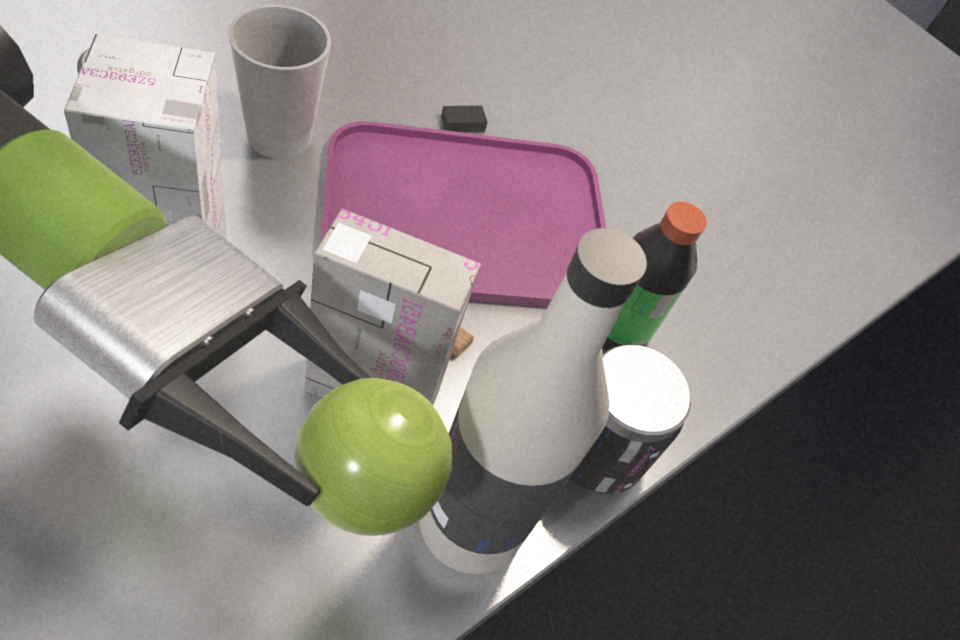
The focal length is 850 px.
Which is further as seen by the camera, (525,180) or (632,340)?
(525,180)

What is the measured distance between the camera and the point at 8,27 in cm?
77.4

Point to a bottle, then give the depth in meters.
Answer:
[532,411], 0.412 meters

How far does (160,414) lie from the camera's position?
14.64 inches

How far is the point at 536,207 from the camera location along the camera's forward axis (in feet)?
2.548

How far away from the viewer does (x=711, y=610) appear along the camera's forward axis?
132.0 cm

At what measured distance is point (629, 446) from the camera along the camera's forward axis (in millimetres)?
563

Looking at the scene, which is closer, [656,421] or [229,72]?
[656,421]

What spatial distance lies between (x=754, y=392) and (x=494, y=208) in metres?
0.277

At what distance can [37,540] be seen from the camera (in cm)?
53.0

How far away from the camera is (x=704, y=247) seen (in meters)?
0.796

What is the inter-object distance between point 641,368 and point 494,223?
235 millimetres

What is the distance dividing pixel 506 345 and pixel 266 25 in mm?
427

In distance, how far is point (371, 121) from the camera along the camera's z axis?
783 mm

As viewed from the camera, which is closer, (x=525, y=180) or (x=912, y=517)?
(x=525, y=180)

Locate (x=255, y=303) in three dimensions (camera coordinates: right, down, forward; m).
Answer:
(-0.114, -0.008, 0.430)

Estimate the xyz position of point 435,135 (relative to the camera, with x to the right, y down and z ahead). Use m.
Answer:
(-0.042, -0.173, 0.795)

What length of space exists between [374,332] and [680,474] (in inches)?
40.54
